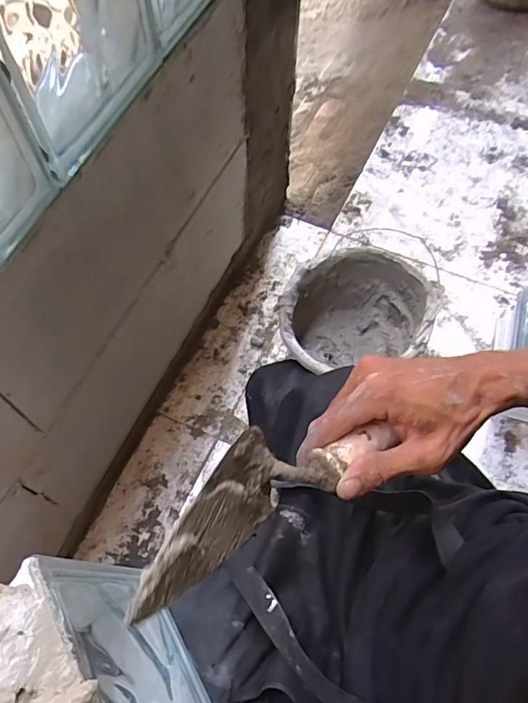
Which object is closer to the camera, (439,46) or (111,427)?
(111,427)

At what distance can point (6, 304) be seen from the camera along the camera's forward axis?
43.0 centimetres

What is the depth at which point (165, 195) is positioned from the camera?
63.0 centimetres

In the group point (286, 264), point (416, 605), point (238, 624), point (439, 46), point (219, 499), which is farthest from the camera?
point (439, 46)

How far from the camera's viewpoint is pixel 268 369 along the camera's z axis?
759 mm

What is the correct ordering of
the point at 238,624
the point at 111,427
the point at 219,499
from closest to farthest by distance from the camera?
the point at 219,499, the point at 238,624, the point at 111,427

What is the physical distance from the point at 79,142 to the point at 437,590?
1.596 ft

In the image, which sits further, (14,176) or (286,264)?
(286,264)

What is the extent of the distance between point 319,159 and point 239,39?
0.541 metres

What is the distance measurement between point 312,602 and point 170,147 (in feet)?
1.688

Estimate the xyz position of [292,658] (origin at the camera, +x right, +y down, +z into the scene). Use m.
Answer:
(0.024, 0.260, 0.377)

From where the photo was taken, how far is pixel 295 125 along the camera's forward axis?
1318 millimetres

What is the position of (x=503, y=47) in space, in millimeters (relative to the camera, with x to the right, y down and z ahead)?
(555, -687, 1297)

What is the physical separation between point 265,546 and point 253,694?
0.134 metres

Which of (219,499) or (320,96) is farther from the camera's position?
(320,96)

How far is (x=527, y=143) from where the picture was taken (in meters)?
1.169

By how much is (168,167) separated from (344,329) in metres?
0.405

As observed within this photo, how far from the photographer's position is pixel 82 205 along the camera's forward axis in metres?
0.487

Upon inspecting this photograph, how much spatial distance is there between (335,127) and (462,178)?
0.319m

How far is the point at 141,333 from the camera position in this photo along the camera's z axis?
726mm

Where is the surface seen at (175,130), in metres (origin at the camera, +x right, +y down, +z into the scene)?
(-0.100, -0.237, 0.595)

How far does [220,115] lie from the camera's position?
2.328ft

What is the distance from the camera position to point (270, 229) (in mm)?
1054
